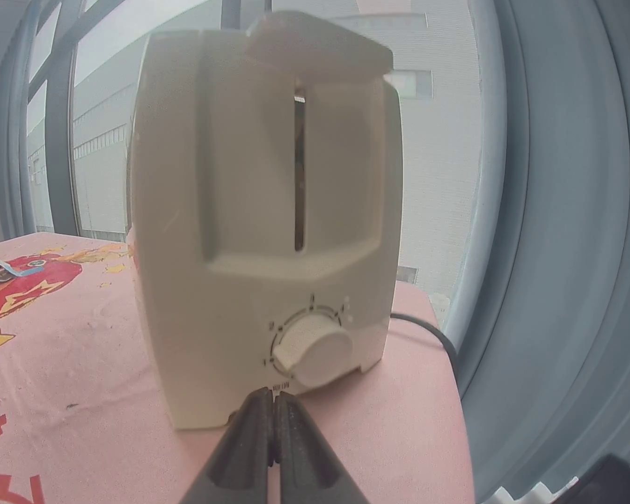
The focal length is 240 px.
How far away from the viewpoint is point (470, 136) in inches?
19.51

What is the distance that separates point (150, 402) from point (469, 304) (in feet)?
1.647

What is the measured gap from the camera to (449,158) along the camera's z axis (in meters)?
0.533

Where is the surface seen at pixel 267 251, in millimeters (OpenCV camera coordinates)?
(-17, 0, 88)

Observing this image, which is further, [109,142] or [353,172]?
[109,142]

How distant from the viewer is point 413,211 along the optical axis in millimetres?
590

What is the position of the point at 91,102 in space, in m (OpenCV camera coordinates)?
(-1.166, -0.858, 0.868)

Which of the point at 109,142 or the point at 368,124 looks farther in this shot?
the point at 109,142

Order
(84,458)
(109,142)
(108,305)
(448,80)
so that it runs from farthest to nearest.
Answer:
(109,142), (448,80), (108,305), (84,458)

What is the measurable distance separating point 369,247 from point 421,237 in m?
0.540

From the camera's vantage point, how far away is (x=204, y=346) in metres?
0.077

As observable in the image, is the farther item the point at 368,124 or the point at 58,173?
the point at 58,173

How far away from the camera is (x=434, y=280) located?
610 millimetres

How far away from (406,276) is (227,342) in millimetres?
613

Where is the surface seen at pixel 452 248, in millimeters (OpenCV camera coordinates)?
(342, -11, 577)

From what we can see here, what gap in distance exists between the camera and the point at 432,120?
1.725 feet

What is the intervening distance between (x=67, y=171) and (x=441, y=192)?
1.970 meters

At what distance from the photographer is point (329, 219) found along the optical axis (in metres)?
0.102

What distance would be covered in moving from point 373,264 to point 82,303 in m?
0.277

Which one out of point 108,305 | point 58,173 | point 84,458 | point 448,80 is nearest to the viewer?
point 84,458

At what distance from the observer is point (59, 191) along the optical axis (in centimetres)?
101.0

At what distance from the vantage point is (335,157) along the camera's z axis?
0.316 ft

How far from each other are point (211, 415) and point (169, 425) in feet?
0.086
